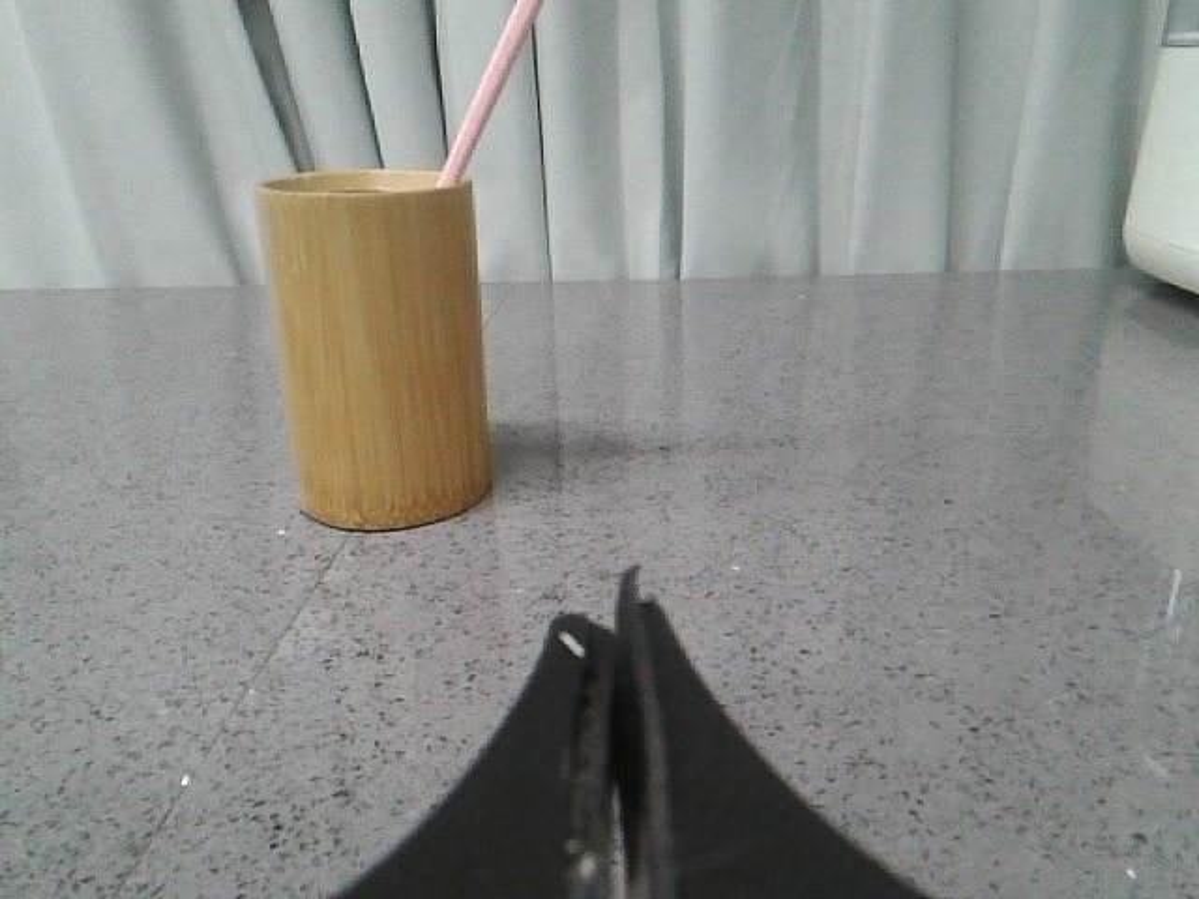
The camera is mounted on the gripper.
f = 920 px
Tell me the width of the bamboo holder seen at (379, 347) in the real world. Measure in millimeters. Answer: 75 mm
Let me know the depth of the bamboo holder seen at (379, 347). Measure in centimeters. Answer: 33.7 cm
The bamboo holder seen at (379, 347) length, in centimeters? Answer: 15.0 cm
